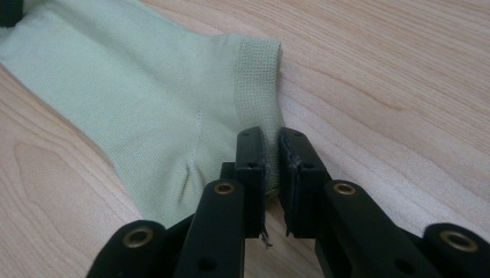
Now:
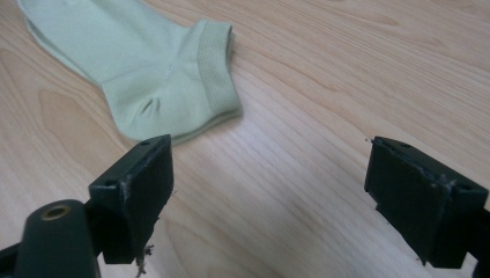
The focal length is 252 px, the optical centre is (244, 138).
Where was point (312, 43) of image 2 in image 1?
[361, 36]
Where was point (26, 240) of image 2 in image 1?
on the gripper
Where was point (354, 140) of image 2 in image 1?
[436, 187]
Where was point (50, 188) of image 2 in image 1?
out of view
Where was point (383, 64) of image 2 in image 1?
[465, 59]
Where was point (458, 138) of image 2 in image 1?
out of view
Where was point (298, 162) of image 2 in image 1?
hidden
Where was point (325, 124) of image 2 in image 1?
[393, 164]
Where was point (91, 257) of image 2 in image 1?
on the gripper
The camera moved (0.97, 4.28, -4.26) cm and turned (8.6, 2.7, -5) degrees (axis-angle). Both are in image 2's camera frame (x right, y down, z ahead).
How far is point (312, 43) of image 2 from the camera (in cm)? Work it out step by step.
Same point in image 1: (361, 36)
Lens distortion: small
Without the rotation = (361, 36) rotated by (-8.6, -2.7, 5) degrees = (348, 89)
Parallax in y = 89 - 43 = 46 px
Pixels from centre = 89 - 138 = -49 px
Depth = (focal length * move down - pixels from centre * move ahead) / parallax = (252 * 4.28 - (-49) * (-4.26)) / 46 = (1078.56 - 208.74) / 46 = 869.82 / 46 = 18.9 cm
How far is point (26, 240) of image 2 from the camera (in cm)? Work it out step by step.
Same point in image 1: it moves with the camera, so can't triangulate
Estimated depth ≈ 5.2 cm
